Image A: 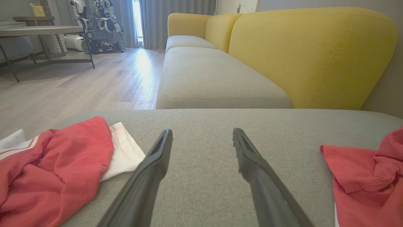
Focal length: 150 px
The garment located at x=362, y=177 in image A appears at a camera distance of 0.192 meters.
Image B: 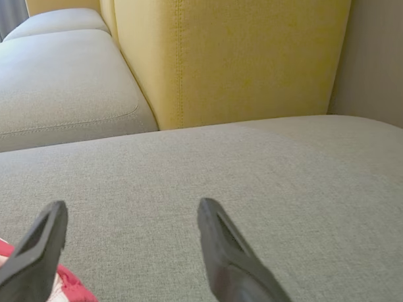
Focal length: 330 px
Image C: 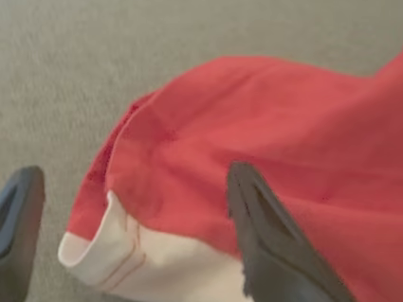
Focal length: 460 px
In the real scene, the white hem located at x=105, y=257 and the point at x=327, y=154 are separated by 0.080 meters, point to point.
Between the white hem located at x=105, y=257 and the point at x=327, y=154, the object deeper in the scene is the point at x=327, y=154.
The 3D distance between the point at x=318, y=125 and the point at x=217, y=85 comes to 0.045 meters.
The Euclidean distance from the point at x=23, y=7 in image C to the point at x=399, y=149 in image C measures 0.201 meters.
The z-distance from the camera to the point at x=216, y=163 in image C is 0.163 meters.
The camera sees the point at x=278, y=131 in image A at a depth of 0.325 meters.
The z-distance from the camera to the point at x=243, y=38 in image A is 1.188 meters.
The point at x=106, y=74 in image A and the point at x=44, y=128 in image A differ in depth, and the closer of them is the point at x=44, y=128 in image A.
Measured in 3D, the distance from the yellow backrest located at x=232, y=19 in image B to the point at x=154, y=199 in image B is 0.355 meters.
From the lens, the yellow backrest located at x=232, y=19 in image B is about 0.534 meters away.
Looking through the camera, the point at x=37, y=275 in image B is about 0.072 meters away.
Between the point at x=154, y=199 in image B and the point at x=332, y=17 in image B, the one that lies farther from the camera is the point at x=332, y=17 in image B.
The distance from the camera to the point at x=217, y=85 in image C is 0.186 meters.
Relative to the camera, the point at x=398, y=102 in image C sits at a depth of 0.160 meters.
